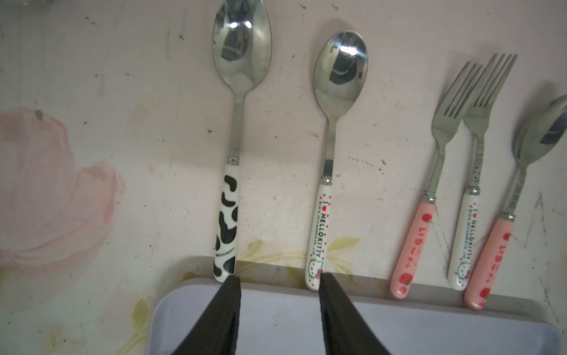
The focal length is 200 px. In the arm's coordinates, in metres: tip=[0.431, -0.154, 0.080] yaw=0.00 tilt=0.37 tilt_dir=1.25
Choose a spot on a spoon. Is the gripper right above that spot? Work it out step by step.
Spoon: pixel (241, 30)
Where the gripper would land: (270, 230)
Offset right in the picture ≈ -0.019 m
Offset up in the picture ≈ 0.132 m
Picture right, in the arm's axes = (cos(yaw), sin(yaw)) = (cos(0.00), sin(0.00)) = (1.000, 0.000)
Picture up, in the arm's axes = (-sin(yaw), cos(yaw)) = (0.000, 1.000)
Move = offset right * picture right + offset up * picture up = -0.019 * (1.000, 0.000) + 0.132 * (0.000, 1.000) = (-0.019, 0.132) m
Target = tip + move = (0.431, -0.154) + (-0.019, 0.132) = (0.412, -0.022) m
Length of the move = sqrt((-0.019)^2 + 0.132^2) = 0.133 m
Lined up (within 0.02 m)? 0.133 >= 0.02, so no
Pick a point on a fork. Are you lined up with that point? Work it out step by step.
Fork: pixel (477, 114)
Where the gripper would land: (270, 230)
Offset right in the picture ≈ 0.168 m
Offset up in the picture ≈ 0.086 m
Picture right, in the arm's axes = (cos(yaw), sin(yaw)) = (cos(0.00), sin(0.00)) = (1.000, 0.000)
Picture up, in the arm's axes = (-sin(yaw), cos(yaw)) = (0.000, 1.000)
Move = offset right * picture right + offset up * picture up = 0.168 * (1.000, 0.000) + 0.086 * (0.000, 1.000) = (0.168, 0.086) m
Target = tip + move = (0.431, -0.154) + (0.168, 0.086) = (0.599, -0.068) m
Length of the move = sqrt(0.168^2 + 0.086^2) = 0.189 m
Lined up (within 0.02 m)? 0.189 >= 0.02, so no
